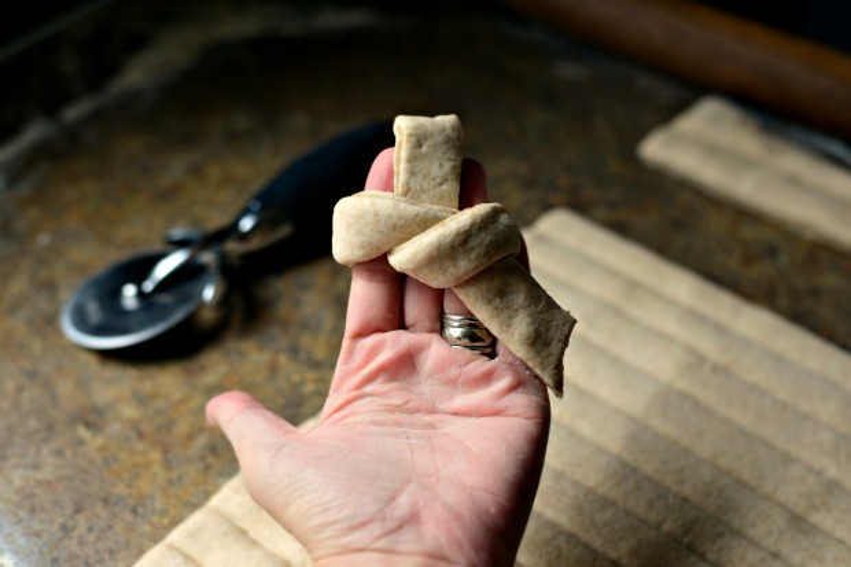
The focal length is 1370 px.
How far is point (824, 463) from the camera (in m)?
0.55
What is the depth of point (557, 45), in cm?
82.9
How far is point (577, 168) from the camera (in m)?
0.72
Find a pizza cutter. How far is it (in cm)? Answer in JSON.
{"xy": [221, 251], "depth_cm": 62.9}
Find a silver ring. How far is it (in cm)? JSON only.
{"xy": [467, 334], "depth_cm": 49.4}
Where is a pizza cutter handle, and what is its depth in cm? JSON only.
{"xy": [309, 192], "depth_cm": 62.9}
